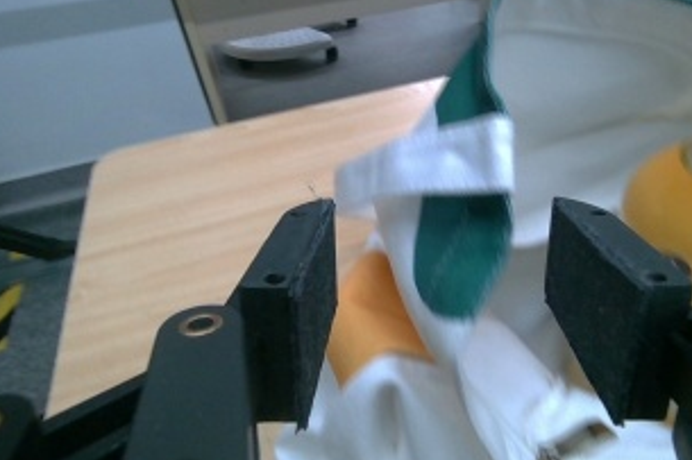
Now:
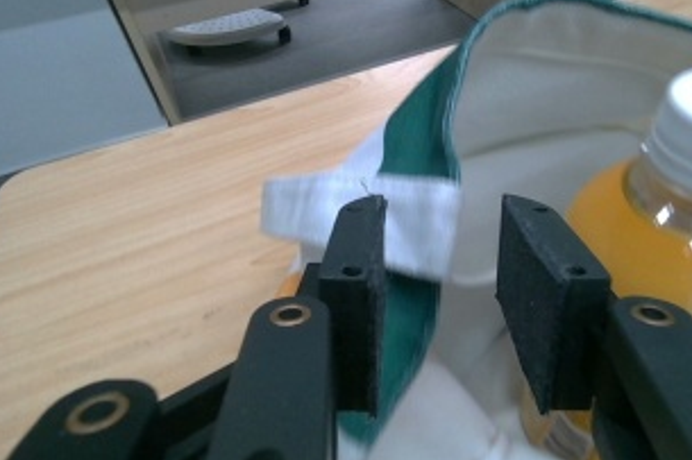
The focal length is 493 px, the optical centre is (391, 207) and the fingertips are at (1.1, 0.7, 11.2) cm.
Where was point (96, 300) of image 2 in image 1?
[183, 260]
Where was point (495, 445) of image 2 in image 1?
[553, 388]
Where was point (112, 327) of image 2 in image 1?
[197, 283]
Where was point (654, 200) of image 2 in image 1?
out of view
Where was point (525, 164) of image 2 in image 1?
[574, 158]
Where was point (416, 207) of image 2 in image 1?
[478, 142]
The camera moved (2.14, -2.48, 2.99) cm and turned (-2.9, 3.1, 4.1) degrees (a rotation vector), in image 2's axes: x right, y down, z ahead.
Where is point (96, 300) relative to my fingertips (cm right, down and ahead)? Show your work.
Match in image 1: (183, 260)
Lens distortion: small
Corrected for the turn = (183, 260) rotated by (2.9, -3.1, -4.1) degrees = (156, 252)
Parallax in x = 156 - 96 = 60 px
Pixels from centre = 156 - 391 = -235 px
Depth = (focal length * move right - pixels from centre * move ahead) / parallax = (493 * 2.14 - (-235) * 2.99) / 60 = (1055.02 - (-702.65)) / 60 = 1757.67 / 60 = 29.3 cm
Right of the camera ≈ -17.7 cm
Down from the camera ≈ 5.6 cm
From the fingertips = (right, down, depth) - fingertips = (-17.7, 5.6, 29.3) - (1.1, 0.7, 11.2) = (-18.8, 4.9, 18.1) cm
Between the fingers? no
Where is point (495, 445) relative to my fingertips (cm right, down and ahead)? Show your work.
Match in image 1: (553, 388)
Lens distortion: small
Corrected for the turn = (553, 388) rotated by (2.9, -3.1, -4.1) degrees = (533, 347)
Parallax in y = 347 - 445 = -98 px
Pixels from centre = 347 - 207 = 140 px
Depth = (focal length * move down - pixels from centre * move ahead) / parallax = (493 * (-2.48) - 140 * 2.99) / (-98) = (-1222.64 - 418.6) / (-98) = -1641.24 / (-98) = 16.7 cm
Right of the camera = (x - centre x) * depth / focal length = (495 - 391) * 16.7 / 493 = 3.5 cm
Down from the camera = (y - centre y) * depth / focal length = (445 - 207) * 16.7 / 493 = 8.1 cm
From the fingertips = (right, down, depth) - fingertips = (3.5, 8.1, 16.7) - (1.1, 0.7, 11.2) = (2.4, 7.4, 5.5) cm
Between the fingers? no
